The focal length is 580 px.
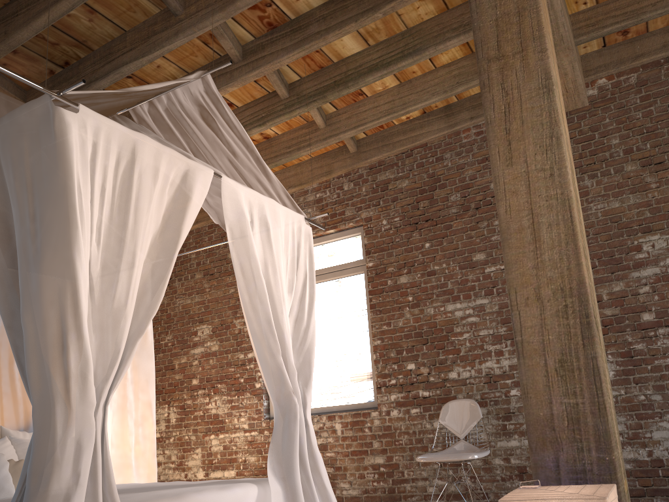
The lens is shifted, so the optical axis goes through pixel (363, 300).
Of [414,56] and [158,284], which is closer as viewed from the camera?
[158,284]

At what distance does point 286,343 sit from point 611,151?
3.13 m

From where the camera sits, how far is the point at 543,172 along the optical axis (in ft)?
7.24

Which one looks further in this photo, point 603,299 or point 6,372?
point 603,299

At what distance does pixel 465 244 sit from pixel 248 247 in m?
2.51

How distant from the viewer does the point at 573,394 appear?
2.03 meters

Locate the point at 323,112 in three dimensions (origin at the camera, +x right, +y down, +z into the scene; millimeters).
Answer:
(-362, -1688, 5173)

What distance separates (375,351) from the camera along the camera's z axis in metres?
5.37

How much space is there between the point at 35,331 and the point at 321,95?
312 cm

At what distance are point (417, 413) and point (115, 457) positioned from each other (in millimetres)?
2449

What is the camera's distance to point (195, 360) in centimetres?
639

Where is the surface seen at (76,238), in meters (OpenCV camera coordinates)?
(-1.07, -0.23, 2.14)

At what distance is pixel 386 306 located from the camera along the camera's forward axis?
17.6 feet

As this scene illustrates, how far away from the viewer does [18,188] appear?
7.45 ft

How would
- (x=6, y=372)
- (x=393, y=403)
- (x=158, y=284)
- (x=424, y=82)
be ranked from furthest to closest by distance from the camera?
(x=393, y=403), (x=424, y=82), (x=6, y=372), (x=158, y=284)

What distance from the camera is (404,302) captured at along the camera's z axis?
5.30 meters

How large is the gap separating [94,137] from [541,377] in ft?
6.58

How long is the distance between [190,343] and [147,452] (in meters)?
2.35

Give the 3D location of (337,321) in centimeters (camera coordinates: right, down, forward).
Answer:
(-25, 21, 571)

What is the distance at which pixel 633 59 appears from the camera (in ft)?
15.2

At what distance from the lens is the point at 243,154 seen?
3.46 m

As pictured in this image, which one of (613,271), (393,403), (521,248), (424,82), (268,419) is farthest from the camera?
(268,419)

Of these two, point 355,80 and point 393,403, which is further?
point 393,403
